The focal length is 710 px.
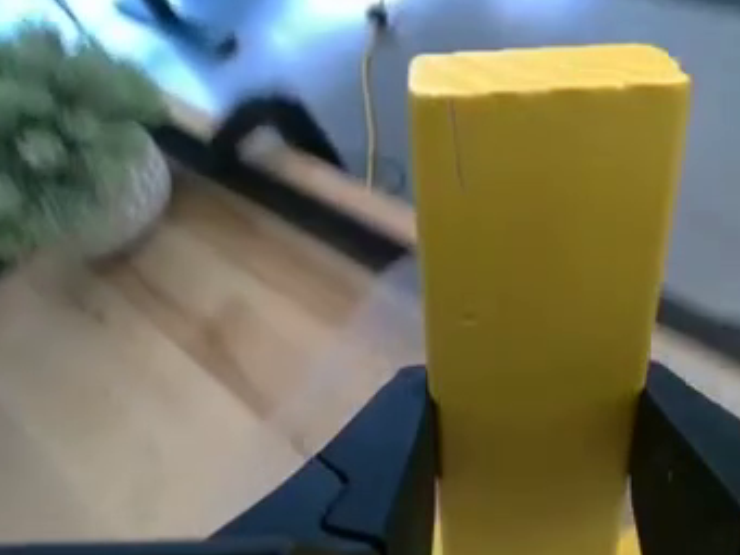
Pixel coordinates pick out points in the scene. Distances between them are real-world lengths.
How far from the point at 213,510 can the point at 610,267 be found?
0.308 meters

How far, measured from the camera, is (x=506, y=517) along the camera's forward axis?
0.107m

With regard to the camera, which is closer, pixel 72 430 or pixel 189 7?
pixel 72 430

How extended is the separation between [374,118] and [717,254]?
95.6 centimetres

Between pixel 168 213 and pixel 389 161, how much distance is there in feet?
4.282

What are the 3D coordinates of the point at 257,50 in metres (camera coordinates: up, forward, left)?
(0.721, 2.297, 0.350)

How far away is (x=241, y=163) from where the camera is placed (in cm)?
47.6

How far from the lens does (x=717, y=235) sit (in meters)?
1.335

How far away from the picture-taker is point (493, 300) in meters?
0.087

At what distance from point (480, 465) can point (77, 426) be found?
36.5 cm

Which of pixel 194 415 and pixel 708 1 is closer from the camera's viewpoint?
pixel 194 415

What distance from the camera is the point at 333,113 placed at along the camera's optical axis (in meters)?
1.962

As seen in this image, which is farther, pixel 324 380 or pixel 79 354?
pixel 79 354

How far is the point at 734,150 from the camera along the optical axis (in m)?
1.432

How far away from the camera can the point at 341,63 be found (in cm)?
209.2

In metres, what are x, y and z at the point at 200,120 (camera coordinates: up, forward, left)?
(0.110, 0.510, 0.116)

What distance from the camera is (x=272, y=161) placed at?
18.45 inches

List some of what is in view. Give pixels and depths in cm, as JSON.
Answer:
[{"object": "yellow bar", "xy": [545, 295], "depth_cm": 8.6}]
